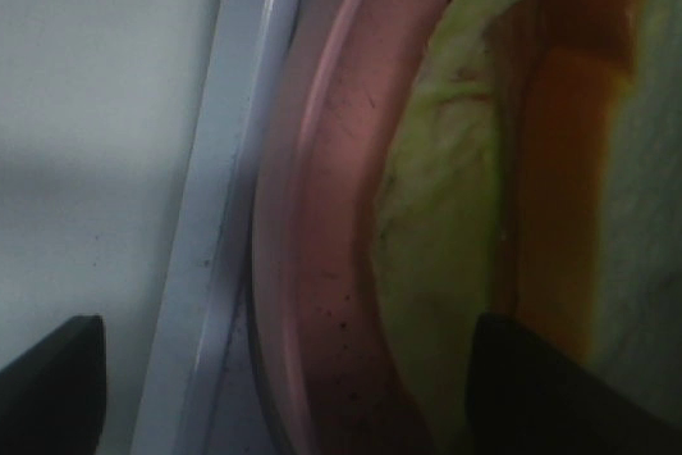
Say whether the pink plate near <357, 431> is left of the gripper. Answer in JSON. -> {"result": false}
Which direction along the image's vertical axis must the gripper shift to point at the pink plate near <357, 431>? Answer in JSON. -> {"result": "down"}
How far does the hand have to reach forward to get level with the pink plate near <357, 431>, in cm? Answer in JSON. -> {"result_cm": 2.5}
